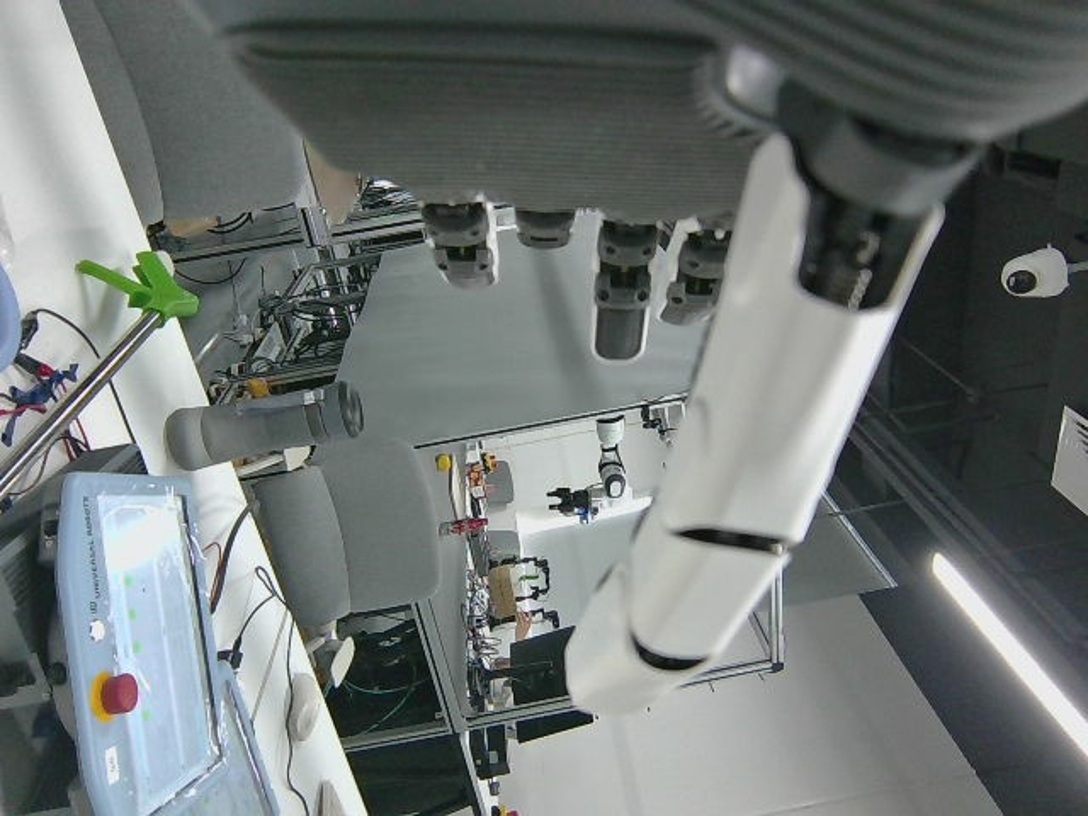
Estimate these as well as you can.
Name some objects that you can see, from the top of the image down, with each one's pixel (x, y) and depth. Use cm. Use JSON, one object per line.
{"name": "gray office chair", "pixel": [191, 138], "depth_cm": 132.0}
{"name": "green plastic clamp", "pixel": [155, 289], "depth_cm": 85.8}
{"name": "gray cylindrical device", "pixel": [196, 437], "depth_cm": 96.4}
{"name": "metal rod", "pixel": [34, 446], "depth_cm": 55.8}
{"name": "gray office chair", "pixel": [354, 529], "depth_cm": 200.6}
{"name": "white computer mouse", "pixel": [306, 702], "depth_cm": 121.5}

